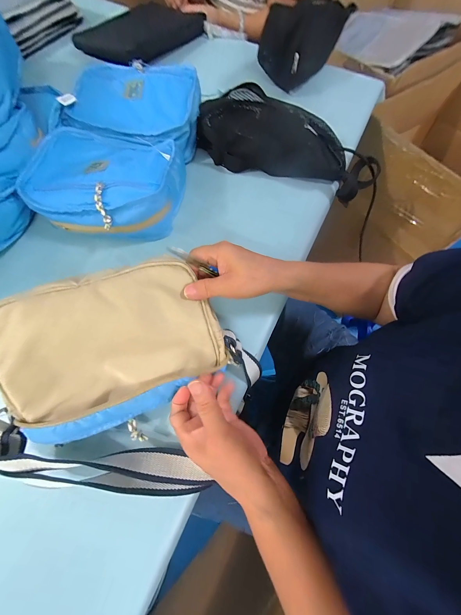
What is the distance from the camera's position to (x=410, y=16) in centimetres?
83.2

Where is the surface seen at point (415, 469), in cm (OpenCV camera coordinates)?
(13.5, 11.8, 16.5)

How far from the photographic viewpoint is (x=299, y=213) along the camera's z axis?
41.9cm

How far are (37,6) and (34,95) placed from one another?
1.213ft

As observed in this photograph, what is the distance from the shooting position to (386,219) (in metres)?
0.632

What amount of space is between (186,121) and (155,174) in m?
0.135

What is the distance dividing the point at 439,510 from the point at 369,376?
0.101 m

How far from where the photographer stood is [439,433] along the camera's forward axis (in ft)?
0.541

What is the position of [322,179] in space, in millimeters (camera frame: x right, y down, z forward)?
(169, -236, 419)

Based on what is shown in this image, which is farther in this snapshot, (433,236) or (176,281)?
(433,236)

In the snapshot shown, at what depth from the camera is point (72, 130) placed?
381 mm

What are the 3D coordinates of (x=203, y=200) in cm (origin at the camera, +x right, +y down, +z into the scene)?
(-4.9, -19.3, 41.1)

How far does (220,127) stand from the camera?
386mm

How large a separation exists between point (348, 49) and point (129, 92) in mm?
873

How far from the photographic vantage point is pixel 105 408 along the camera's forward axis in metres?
0.235

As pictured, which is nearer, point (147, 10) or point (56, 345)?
point (56, 345)

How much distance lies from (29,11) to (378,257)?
1.078m

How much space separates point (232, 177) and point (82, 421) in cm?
43.8

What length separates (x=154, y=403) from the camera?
0.259 metres

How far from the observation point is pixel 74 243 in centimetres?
36.6

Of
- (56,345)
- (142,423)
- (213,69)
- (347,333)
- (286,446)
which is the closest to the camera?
(56,345)

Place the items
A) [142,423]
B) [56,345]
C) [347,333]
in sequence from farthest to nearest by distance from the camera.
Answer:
[347,333]
[142,423]
[56,345]

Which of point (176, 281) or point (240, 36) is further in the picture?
point (240, 36)
